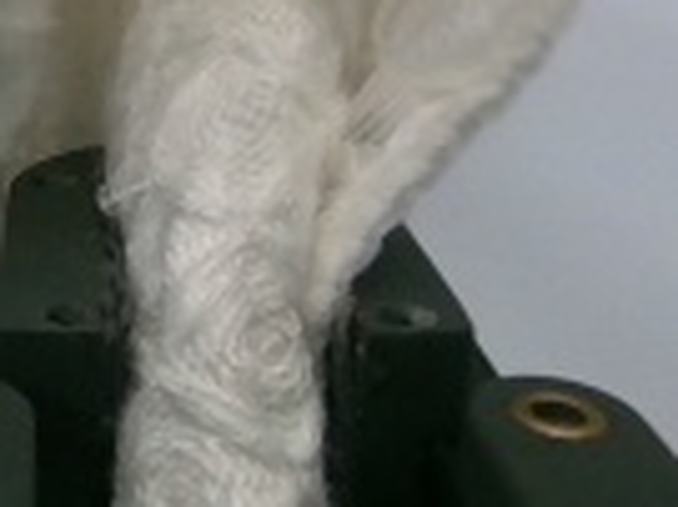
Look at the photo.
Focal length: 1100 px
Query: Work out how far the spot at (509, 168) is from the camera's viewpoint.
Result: Roughly 222 mm.
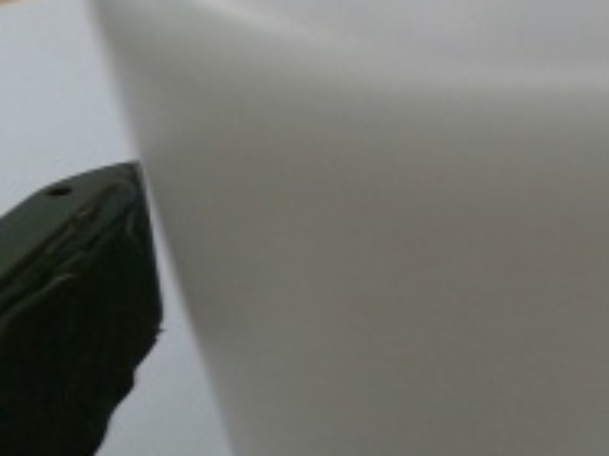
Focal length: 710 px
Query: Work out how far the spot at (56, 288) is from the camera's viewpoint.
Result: Roughly 73 mm.
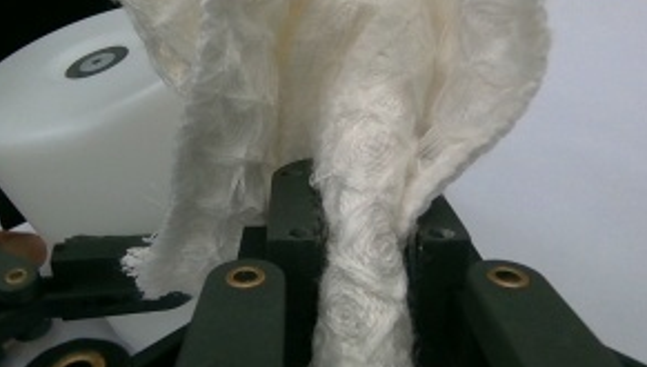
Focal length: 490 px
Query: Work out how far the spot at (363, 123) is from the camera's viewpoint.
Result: Roughly 88 mm.
